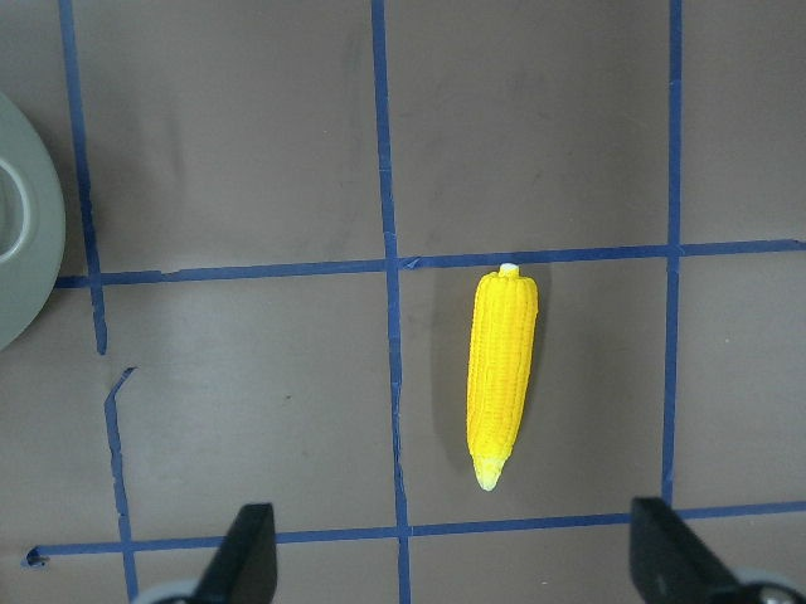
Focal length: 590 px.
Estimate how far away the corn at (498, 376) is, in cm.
49.9
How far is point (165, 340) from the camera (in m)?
0.491
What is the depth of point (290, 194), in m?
0.476
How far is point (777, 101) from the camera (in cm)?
47.4
